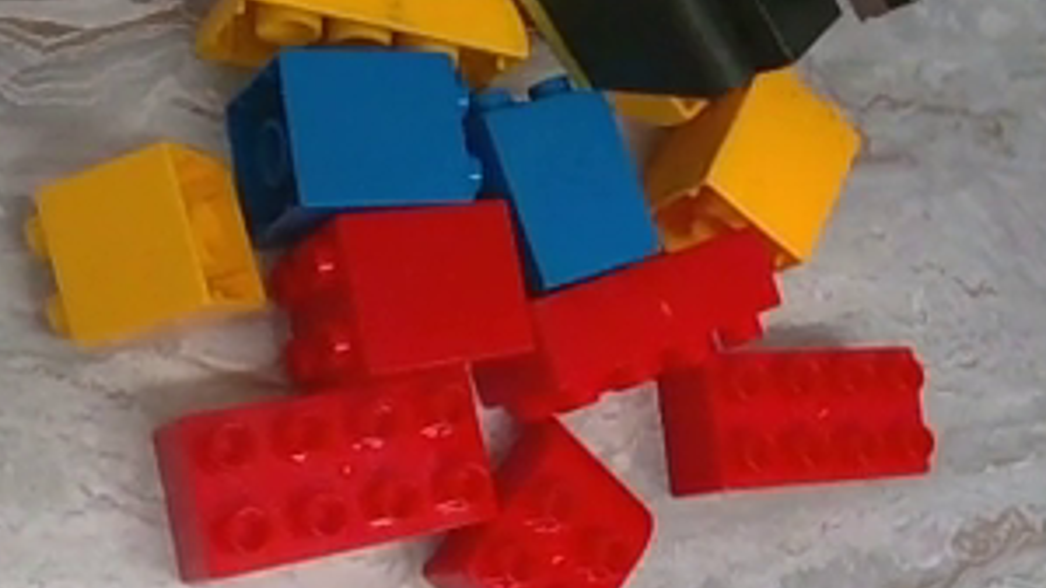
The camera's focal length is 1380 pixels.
Which way, leftward or rightward in the camera's view, must the yellow brick at (141, 232) be slid to knock into the blue brick at (344, 127)? Answer: Rightward
Would light from a torch held at the yellow brick at (141, 232) have to travel left or right across the picture to reach the blue brick at (344, 127)? Answer: Right
